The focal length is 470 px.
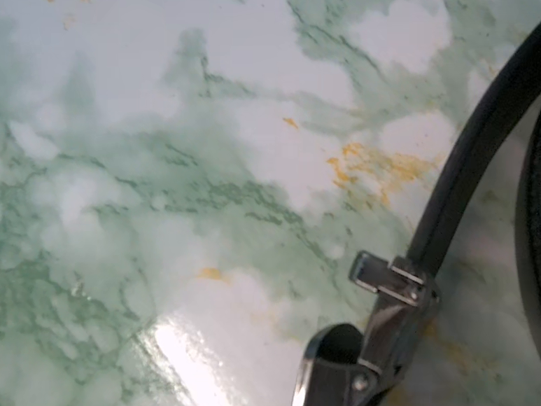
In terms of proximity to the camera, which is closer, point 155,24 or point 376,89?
point 376,89

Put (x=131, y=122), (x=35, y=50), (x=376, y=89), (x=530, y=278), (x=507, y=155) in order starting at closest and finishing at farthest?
(x=530, y=278), (x=507, y=155), (x=376, y=89), (x=131, y=122), (x=35, y=50)

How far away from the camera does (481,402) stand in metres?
0.12

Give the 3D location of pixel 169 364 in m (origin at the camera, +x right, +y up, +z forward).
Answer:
(-0.028, -0.045, 0.151)

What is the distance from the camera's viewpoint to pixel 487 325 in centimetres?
12.1

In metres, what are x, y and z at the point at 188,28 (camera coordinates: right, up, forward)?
(-0.026, 0.058, 0.180)

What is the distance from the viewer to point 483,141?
123 millimetres

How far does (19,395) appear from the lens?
16.6 centimetres

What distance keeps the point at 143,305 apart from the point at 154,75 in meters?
0.07

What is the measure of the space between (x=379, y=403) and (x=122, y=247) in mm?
94

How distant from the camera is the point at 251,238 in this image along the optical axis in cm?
15.2

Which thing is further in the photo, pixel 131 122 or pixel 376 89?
pixel 131 122

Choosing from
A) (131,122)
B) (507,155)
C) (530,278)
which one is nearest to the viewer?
(530,278)

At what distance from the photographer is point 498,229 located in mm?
126

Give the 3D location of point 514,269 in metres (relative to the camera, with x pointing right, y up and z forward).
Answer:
(0.070, -0.018, 0.122)

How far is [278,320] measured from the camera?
14.3 centimetres

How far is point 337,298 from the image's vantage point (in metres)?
0.14

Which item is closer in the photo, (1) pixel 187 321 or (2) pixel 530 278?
(2) pixel 530 278

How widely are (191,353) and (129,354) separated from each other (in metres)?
0.02

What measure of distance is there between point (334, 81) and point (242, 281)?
6.7 cm

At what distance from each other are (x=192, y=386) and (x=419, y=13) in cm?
13.1

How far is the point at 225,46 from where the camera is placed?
6.82 inches

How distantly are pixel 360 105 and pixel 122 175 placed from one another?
83 mm
